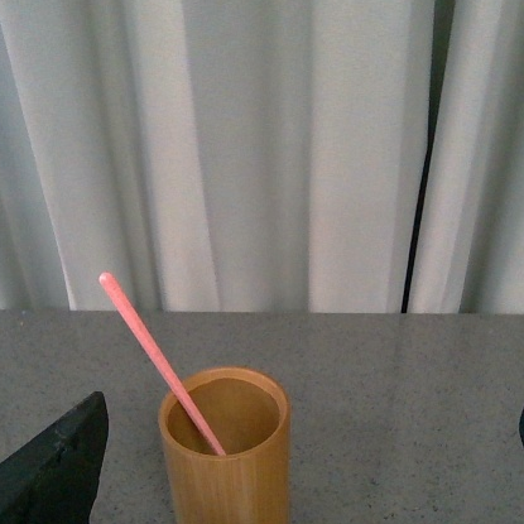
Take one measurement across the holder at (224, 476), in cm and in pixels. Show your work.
Real size: about 7.4 cm
Edge pixels: (168, 475), (288, 475)
Apparent size = 288 - 168 = 120 px
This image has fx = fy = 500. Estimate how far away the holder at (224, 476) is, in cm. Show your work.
Distance from the camera = focal length * real size / apparent size = 500 * 7.4 / 120 = 30.8 cm
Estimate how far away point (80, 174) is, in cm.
55.9
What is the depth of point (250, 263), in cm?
62.5
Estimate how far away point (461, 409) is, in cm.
48.8
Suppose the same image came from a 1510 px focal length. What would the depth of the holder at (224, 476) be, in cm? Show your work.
Distance from the camera = focal length * real size / apparent size = 1510 * 7.4 / 120 = 93.1 cm
